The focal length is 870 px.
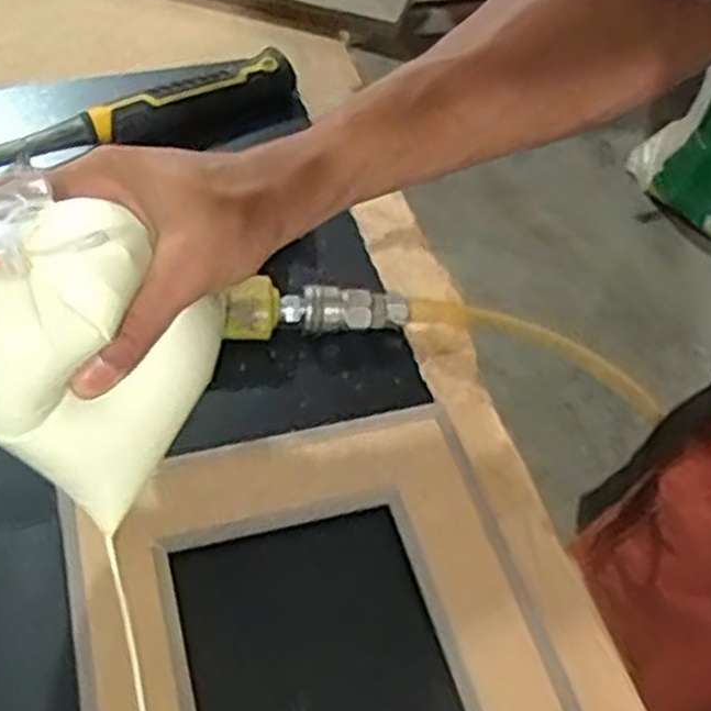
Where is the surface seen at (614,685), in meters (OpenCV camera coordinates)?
(0.106, 0.135, 0.399)

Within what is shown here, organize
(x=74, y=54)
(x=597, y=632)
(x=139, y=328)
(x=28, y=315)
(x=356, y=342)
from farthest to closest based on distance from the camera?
1. (x=74, y=54)
2. (x=356, y=342)
3. (x=597, y=632)
4. (x=139, y=328)
5. (x=28, y=315)

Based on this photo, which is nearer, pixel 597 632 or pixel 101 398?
pixel 101 398

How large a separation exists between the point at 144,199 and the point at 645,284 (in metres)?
1.563

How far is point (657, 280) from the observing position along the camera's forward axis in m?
1.752

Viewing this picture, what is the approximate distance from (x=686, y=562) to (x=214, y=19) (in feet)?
1.610

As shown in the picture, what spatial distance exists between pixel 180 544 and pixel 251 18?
0.432 meters

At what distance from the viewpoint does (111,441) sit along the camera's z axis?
0.342m

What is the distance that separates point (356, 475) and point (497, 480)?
7.0cm

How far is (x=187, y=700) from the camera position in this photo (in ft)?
1.208

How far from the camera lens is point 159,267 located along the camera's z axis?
1.049 ft

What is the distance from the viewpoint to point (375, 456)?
1.426 ft

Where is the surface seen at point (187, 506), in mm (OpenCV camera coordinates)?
(-79, 69, 408)

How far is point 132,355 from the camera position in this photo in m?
0.324

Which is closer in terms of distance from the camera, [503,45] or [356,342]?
[503,45]

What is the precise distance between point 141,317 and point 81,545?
0.118 metres

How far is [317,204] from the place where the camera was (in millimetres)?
368

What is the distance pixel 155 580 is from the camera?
0.388 m

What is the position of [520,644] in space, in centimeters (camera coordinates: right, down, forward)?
(6.6, 11.8, 39.0)

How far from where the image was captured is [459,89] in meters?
0.382

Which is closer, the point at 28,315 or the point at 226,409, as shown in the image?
the point at 28,315

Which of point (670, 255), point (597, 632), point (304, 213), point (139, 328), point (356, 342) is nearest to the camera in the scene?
point (139, 328)

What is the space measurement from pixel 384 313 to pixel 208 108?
19.8cm
